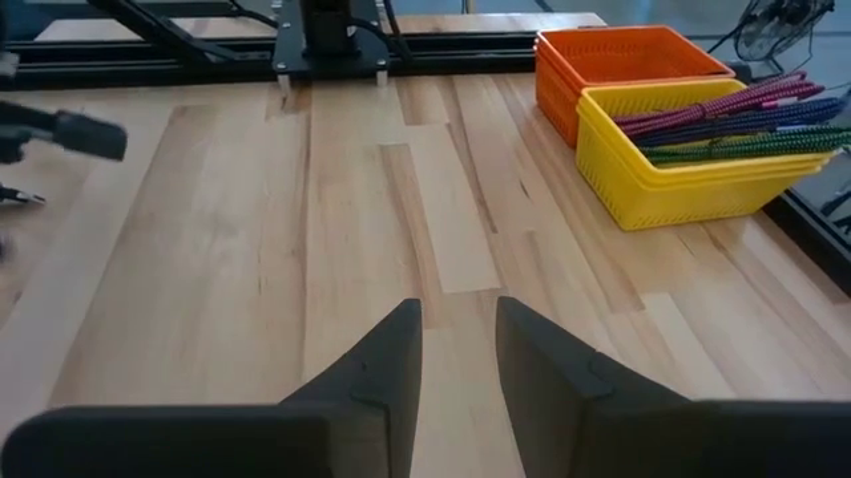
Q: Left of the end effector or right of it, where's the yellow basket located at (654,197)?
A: right
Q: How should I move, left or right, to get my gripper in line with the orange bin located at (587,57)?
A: right
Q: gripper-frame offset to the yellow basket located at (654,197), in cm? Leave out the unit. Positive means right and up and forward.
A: [15.5, -2.1, 20.1]
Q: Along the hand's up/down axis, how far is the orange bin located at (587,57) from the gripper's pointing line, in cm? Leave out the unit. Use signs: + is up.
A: 7.9
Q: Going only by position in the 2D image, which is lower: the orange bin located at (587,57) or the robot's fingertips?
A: the robot's fingertips
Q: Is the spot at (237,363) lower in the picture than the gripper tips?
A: yes
